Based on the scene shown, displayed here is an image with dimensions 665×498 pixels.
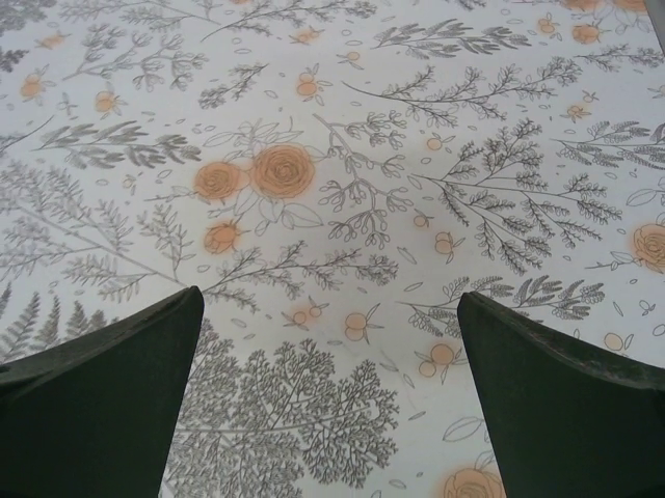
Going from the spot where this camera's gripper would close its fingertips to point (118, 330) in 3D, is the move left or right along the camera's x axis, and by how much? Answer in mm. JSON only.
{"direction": "left", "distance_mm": 52}

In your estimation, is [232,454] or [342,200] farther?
[342,200]

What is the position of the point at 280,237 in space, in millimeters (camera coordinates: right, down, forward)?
(-32, -6, 239)

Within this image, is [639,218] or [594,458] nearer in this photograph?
[594,458]

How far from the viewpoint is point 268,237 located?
0.784ft

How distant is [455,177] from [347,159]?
67mm

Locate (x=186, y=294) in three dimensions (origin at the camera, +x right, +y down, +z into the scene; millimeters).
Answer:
(-50, 16, 137)

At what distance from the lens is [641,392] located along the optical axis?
0.061 m

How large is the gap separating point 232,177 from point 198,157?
28mm

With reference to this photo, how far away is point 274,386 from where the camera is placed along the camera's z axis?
209 millimetres

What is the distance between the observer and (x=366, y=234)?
23.7 centimetres

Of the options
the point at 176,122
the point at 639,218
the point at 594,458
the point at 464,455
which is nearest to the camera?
the point at 594,458

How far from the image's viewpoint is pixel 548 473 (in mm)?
88

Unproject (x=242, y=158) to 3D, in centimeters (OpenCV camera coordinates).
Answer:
(-5.8, -5.7, 25.9)

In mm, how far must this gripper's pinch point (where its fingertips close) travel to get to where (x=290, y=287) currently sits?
82

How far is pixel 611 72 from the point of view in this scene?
275mm

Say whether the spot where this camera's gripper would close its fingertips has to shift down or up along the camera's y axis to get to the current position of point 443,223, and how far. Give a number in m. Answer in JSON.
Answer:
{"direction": "up", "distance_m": 0.033}

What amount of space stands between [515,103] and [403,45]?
88mm

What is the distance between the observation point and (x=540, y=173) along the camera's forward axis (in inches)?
9.77

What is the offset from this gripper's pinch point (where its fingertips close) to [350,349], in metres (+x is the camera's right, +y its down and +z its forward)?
(0.010, 0.034, 0.065)

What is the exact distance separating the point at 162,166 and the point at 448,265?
0.186 meters

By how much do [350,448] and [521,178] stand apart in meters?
0.182

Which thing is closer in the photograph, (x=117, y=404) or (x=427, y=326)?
(x=117, y=404)

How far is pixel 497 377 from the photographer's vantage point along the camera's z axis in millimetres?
114

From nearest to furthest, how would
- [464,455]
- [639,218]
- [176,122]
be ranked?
[464,455] → [639,218] → [176,122]

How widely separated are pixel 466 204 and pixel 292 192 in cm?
10.4

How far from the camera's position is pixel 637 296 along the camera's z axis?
0.220 meters
